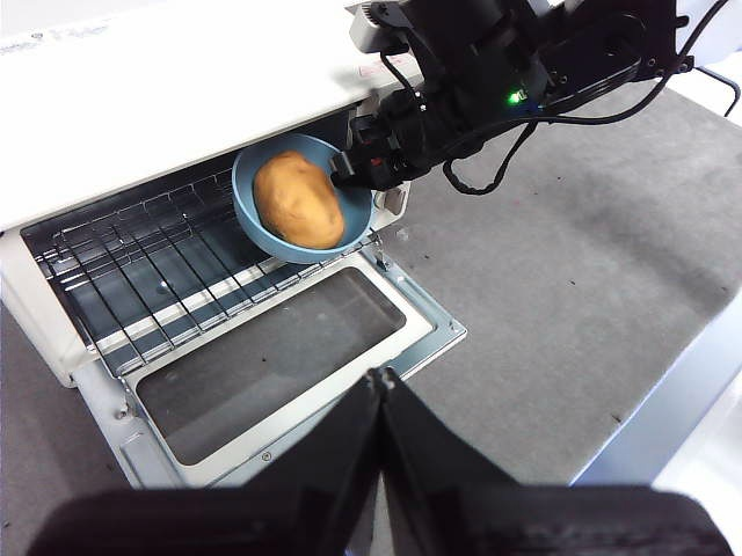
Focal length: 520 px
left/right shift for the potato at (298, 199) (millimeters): left by 67
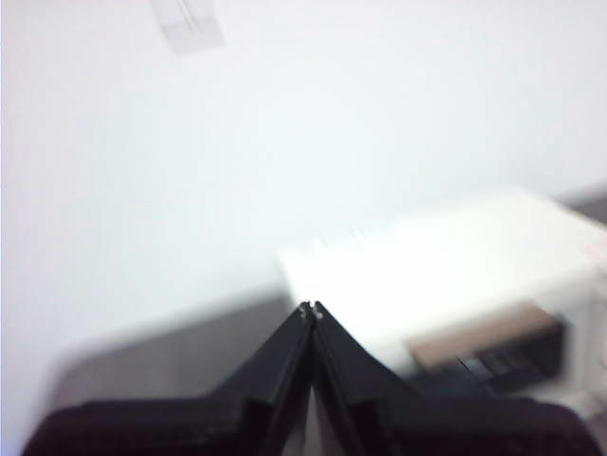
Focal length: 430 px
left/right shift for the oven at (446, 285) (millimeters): right by 138
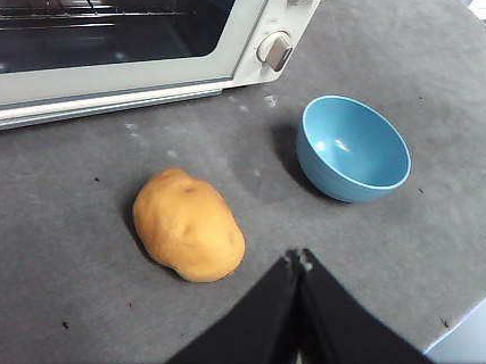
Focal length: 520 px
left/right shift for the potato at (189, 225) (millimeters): left by 76
